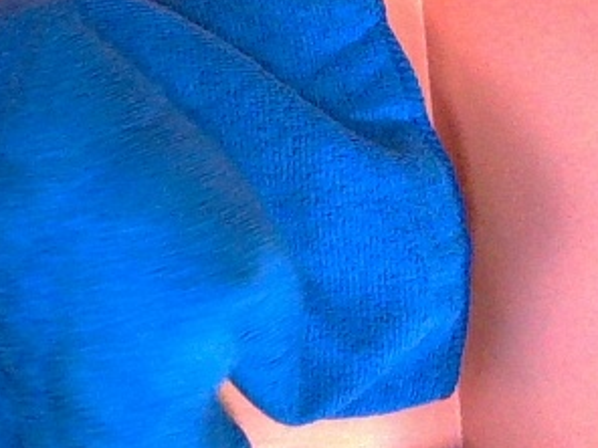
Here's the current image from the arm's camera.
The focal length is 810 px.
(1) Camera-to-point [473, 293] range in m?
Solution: Depth: 0.294 m.
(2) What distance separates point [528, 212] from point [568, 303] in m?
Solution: Around 0.032 m, point to point.
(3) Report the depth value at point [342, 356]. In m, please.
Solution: It's roughly 0.254 m from the lens.
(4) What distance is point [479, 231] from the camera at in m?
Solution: Looks like 0.288 m.
